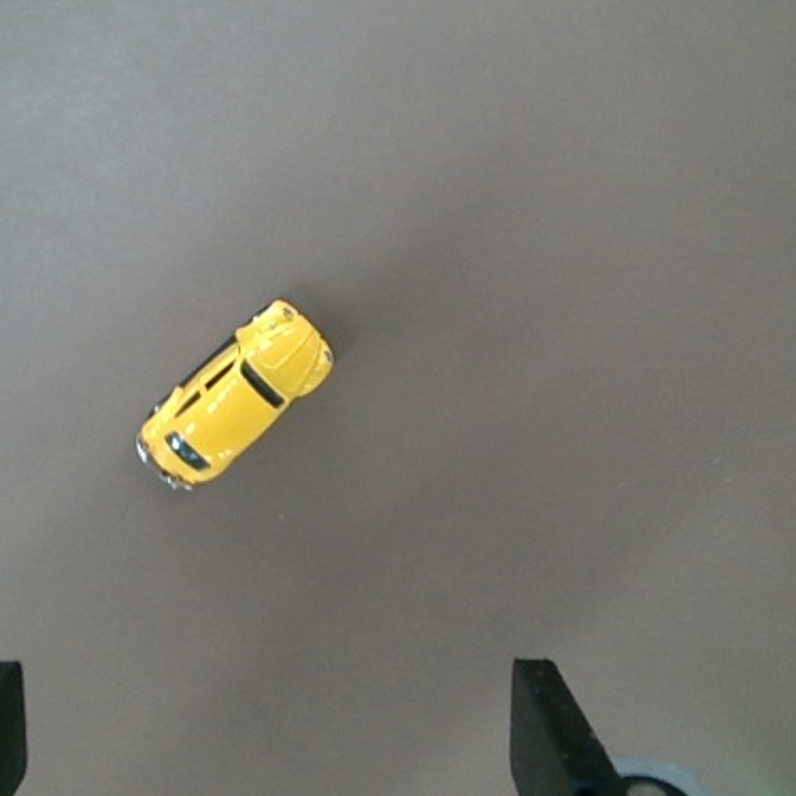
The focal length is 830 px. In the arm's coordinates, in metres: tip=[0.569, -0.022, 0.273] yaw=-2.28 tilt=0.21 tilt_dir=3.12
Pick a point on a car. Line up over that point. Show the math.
Car: at (275, 358)
Where the gripper would land: (229, 361)
Error right in the image: about 0.023 m
Error up in the image: about 0.000 m
Image right, in the arm's axes = (cos(yaw), sin(yaw)) = (cos(-2.28), sin(-2.28)) = (-0.651, -0.759)
Image up, in the arm's axes = (-sin(yaw), cos(yaw)) = (0.759, -0.651)
Move = error right * image right + error up * image up = 0.023 * (-0.651, -0.759) + 0.000 * (0.759, -0.651) = (-0.015, -0.017) m
Target = tip + move = (0.569, -0.022) + (-0.015, -0.017) = (0.554, -0.039) m
Distance to move = sqrt((-0.015)^2 + (-0.017)^2) = 0.023 m
Lined up already (within 0.02 m)? 0.023 >= 0.02, so no
